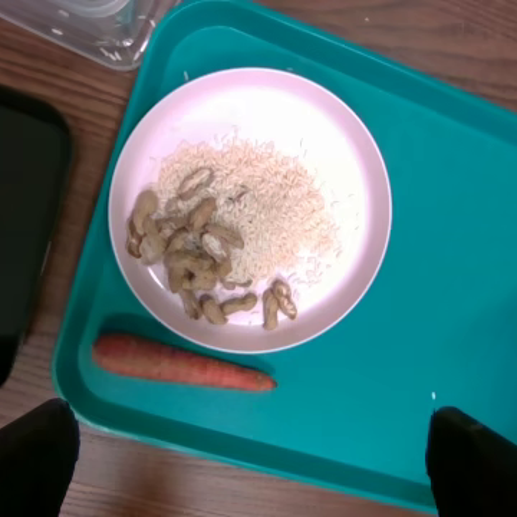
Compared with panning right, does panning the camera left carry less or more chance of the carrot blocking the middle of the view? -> more
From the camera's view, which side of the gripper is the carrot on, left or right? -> left
